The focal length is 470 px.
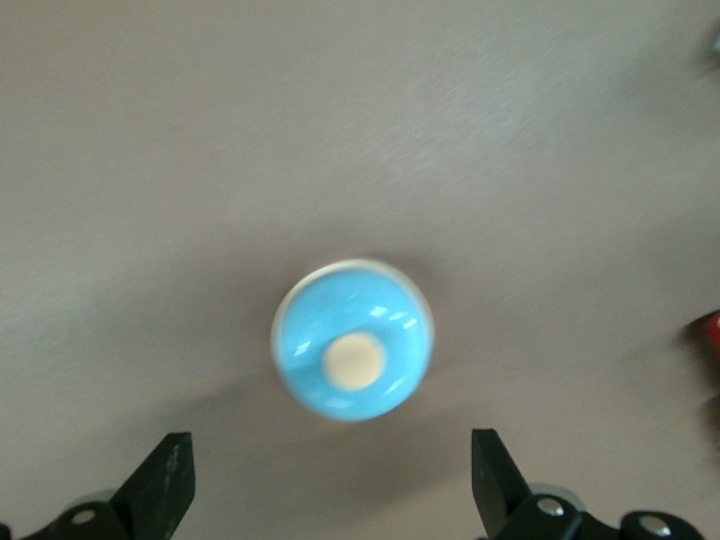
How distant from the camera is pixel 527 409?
0.21 meters

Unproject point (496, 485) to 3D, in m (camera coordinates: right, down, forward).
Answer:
(0.035, 0.055, 0.119)

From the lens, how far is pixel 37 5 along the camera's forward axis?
187mm

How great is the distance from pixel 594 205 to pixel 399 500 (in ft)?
0.51

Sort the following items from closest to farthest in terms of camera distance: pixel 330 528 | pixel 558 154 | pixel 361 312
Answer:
pixel 361 312 < pixel 558 154 < pixel 330 528

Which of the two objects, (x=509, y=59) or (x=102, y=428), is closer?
(x=509, y=59)

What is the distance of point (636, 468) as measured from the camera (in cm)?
20.9

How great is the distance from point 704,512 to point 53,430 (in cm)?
29.3

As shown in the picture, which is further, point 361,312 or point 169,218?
point 169,218

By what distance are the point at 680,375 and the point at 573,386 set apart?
0.152ft

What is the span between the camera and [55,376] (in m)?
0.21

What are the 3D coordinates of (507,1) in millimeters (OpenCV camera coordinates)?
(59, -107, 186)

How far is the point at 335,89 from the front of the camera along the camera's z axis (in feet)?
0.62

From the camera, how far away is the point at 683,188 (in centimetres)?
19.4

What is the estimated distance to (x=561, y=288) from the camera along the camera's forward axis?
199 millimetres

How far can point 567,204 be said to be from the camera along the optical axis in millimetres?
195

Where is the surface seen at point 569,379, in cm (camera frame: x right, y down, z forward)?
(9.1, 4.8, 20.4)

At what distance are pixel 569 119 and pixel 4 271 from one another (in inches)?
9.63

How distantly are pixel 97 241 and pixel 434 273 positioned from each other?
0.468ft

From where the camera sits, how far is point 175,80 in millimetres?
190

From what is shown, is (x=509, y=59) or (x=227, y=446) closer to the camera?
(x=509, y=59)

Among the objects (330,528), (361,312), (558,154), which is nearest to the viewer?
(361,312)

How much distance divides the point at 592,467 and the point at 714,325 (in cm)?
8.0
